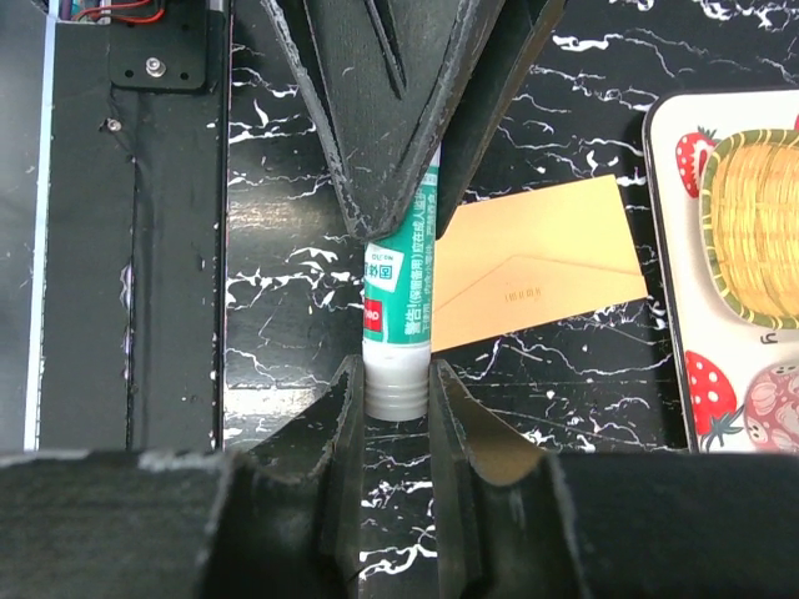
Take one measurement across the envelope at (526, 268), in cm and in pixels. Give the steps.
Real span ≈ 11.0 cm
Edge pixels: (507, 196), (541, 324)
Apparent span = √((541 − 507)² + (324 − 196)²) = 132 px
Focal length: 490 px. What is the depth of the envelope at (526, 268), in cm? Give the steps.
Depth = focal length × real span ÷ apparent span = 490 × 11.0 ÷ 132 = 40.8 cm
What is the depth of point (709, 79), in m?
0.448
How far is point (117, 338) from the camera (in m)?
0.354
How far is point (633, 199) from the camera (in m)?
0.425
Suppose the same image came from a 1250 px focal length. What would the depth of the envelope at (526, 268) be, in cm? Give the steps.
Depth = focal length × real span ÷ apparent span = 1250 × 11.0 ÷ 132 = 104.2 cm
